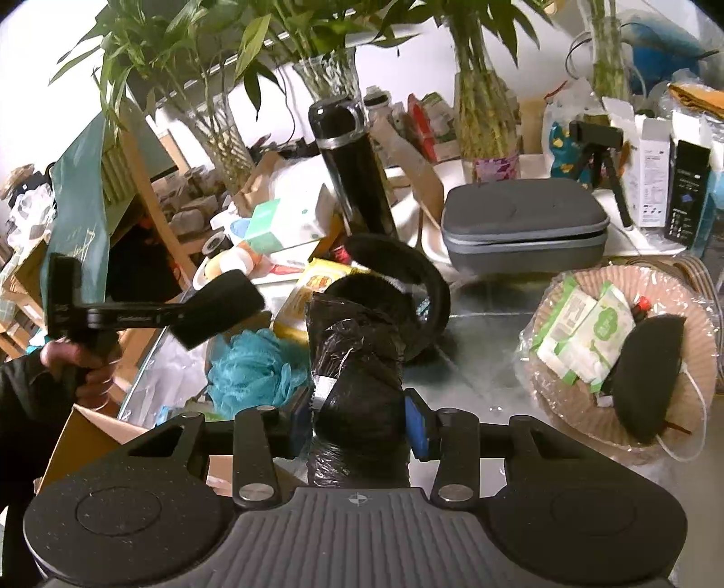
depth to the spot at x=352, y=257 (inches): 15.7
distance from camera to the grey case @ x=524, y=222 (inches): 13.3
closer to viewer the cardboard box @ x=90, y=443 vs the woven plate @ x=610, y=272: cardboard box
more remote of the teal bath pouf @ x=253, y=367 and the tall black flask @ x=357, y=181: tall black flask
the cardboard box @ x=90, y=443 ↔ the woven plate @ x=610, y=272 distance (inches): 23.7
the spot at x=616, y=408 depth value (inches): 9.2
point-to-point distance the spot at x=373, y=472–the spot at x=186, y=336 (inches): 11.1
